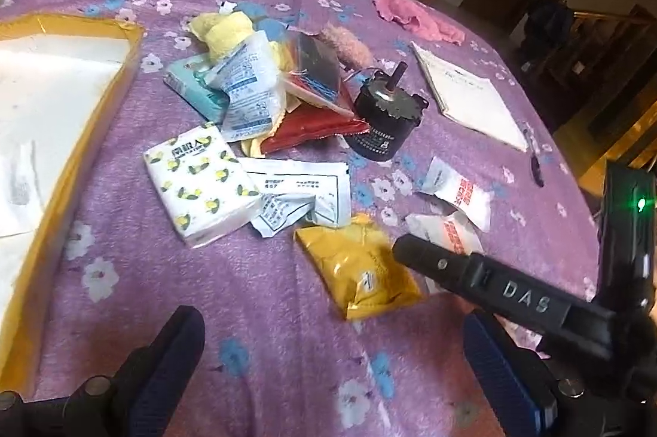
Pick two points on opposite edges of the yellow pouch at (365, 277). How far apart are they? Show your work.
True size ≈ 6.2 cm
Edges: (336, 227), (386, 312)
Size in pixels = √((386 - 336)² + (312 - 227)²) = 99 px
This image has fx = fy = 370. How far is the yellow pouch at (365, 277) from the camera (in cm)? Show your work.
Distance = focal length · true size / size in pixels = 370 · 6.2 / 99 = 23.2 cm
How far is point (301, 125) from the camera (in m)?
0.28
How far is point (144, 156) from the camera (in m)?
0.22
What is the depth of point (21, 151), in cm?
18.5
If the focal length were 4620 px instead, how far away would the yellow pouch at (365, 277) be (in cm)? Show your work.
Distance = focal length · true size / size in pixels = 4620 · 6.2 / 99 = 289.3 cm
